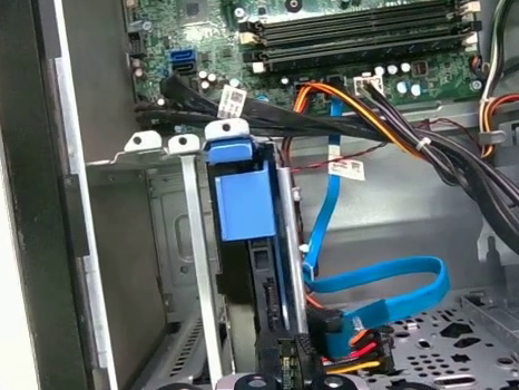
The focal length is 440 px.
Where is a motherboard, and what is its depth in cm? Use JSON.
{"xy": [260, 2], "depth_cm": 31.3}
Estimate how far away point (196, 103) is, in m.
0.26
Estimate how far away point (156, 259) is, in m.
0.33
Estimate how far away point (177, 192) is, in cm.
33.5
